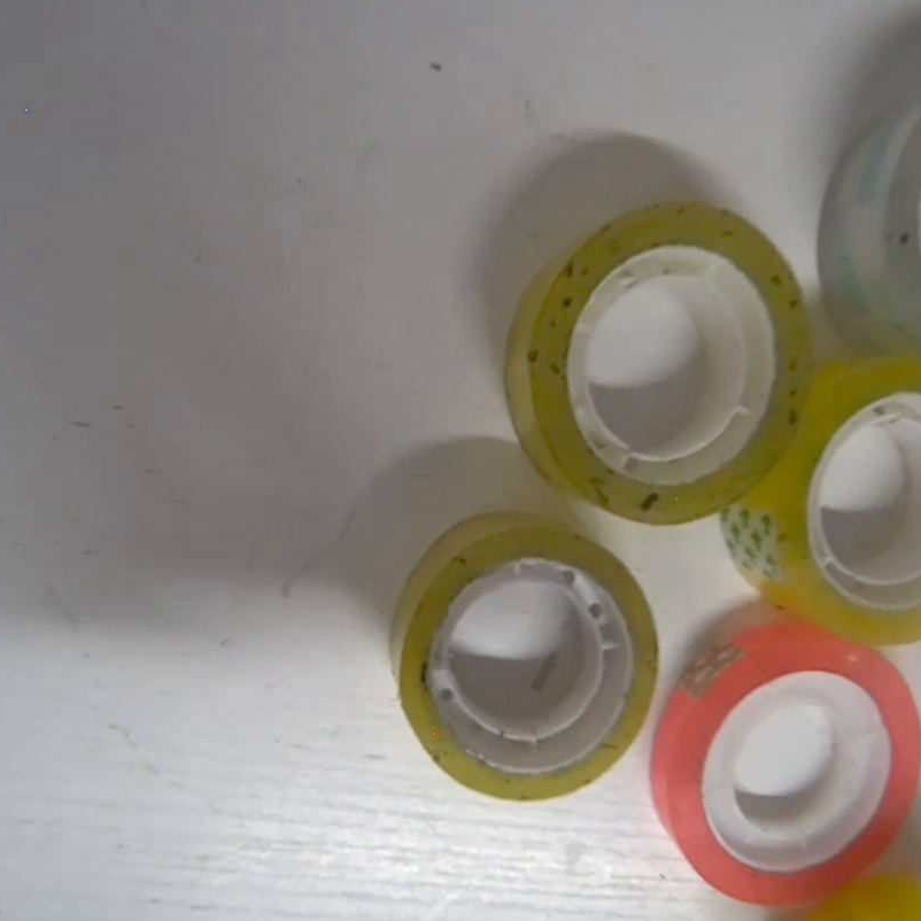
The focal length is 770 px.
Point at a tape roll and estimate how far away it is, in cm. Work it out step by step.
Pixel: (643, 474)
Edge pixels: (533, 461), (791, 273)
Span in pixels = sqrt((791 - 533)^2 + (461 - 273)^2) = 319 px
Physical span: about 5.0 cm
Distance from the camera = focal length * physical span / span in pixels = 770 * 5.0 / 319 = 12.1 cm
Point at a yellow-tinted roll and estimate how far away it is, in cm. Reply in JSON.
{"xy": [888, 565], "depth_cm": 14.8}
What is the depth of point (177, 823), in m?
0.14
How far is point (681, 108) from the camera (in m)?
0.14
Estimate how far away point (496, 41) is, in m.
0.13
